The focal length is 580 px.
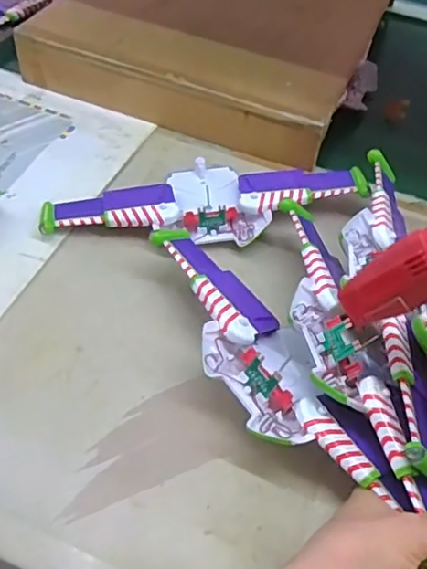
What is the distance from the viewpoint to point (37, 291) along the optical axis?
1.603ft

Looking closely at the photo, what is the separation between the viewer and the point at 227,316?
41.7 cm

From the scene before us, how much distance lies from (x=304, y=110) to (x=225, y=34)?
0.198m

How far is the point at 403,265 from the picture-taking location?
1.027 feet

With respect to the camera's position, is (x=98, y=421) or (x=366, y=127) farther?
(x=366, y=127)

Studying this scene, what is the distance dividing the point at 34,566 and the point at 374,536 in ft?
0.659

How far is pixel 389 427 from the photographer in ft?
1.165

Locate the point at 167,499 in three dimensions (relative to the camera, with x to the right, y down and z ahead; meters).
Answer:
(-0.029, 0.139, 0.381)

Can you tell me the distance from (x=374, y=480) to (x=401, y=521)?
39mm

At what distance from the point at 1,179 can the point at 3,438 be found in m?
0.270

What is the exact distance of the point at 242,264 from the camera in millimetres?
510

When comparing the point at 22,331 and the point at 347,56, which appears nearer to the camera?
the point at 22,331

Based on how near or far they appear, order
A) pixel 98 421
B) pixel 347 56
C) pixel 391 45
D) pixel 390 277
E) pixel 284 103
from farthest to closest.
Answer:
pixel 391 45 → pixel 347 56 → pixel 284 103 → pixel 98 421 → pixel 390 277

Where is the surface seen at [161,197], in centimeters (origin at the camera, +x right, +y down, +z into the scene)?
(-4.7, -7.9, 52.7)

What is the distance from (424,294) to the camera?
31.1cm

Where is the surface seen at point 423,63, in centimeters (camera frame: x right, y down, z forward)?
(32.8, -34.5, 88.4)

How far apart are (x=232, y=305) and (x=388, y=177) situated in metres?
0.213

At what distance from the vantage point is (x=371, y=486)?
35.4 centimetres

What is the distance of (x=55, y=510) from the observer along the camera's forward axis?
38.0 centimetres

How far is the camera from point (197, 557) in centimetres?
35.8

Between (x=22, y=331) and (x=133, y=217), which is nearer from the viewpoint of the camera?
(x=22, y=331)

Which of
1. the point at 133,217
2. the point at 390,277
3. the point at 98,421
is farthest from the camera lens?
the point at 133,217

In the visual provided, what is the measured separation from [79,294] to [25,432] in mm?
121
